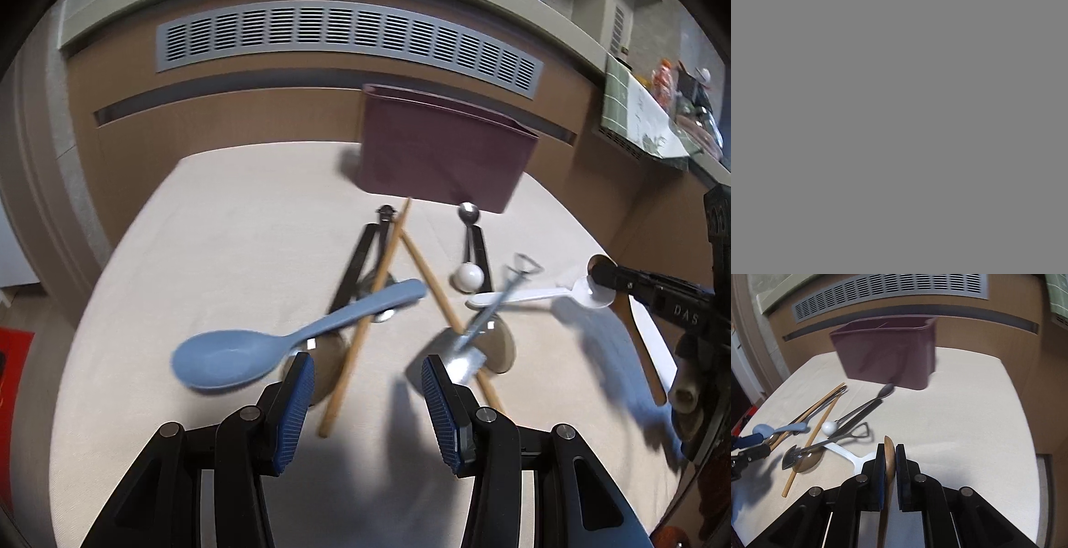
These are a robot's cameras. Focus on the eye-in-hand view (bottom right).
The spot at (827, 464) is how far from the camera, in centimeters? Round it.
approx. 17 cm
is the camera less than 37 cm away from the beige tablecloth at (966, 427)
yes
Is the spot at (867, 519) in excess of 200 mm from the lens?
no
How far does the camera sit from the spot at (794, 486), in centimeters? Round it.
approx. 14 cm
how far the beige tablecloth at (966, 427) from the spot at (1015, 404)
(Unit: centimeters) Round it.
approx. 11 cm
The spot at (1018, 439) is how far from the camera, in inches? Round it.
approx. 6 in
